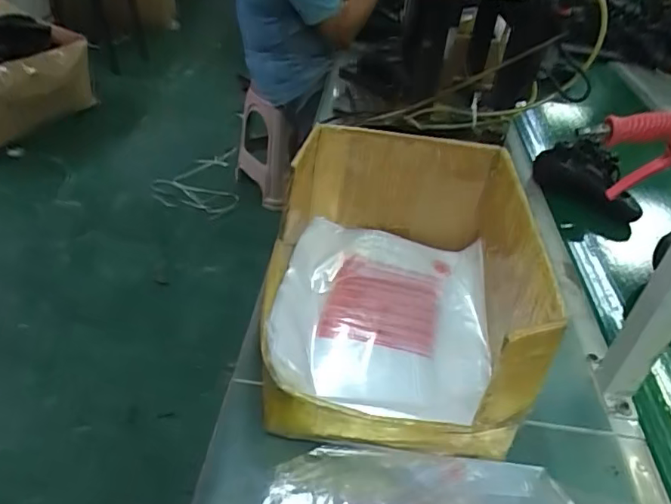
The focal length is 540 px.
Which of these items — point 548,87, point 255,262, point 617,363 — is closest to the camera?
point 617,363

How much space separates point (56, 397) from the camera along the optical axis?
1.478m

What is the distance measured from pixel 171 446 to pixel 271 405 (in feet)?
3.058

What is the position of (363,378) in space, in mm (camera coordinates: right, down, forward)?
(35, 159, 688)

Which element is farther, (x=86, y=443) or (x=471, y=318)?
(x=86, y=443)

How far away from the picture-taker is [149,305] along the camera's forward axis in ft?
5.716

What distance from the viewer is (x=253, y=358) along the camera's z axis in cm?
70.7

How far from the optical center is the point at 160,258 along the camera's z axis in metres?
1.864

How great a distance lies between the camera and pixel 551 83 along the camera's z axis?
4.313 ft

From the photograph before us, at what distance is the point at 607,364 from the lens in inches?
29.38

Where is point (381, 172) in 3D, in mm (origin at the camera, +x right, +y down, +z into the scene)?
(75, -128, 880)

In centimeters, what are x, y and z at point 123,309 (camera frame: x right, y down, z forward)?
(-67.5, 18.2, 174.3)

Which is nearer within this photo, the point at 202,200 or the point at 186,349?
the point at 186,349

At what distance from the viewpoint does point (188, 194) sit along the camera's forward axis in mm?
2015

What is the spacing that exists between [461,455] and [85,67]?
7.564ft

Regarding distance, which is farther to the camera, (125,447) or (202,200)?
(202,200)

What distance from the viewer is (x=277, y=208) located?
1.988 m

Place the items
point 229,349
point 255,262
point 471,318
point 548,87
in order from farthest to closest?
1. point 255,262
2. point 229,349
3. point 548,87
4. point 471,318

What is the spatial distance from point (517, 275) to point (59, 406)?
4.245 feet

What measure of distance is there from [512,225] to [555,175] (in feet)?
1.707

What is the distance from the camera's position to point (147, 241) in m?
1.930

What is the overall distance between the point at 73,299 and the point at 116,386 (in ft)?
1.530

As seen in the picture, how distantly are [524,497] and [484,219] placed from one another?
43.0cm
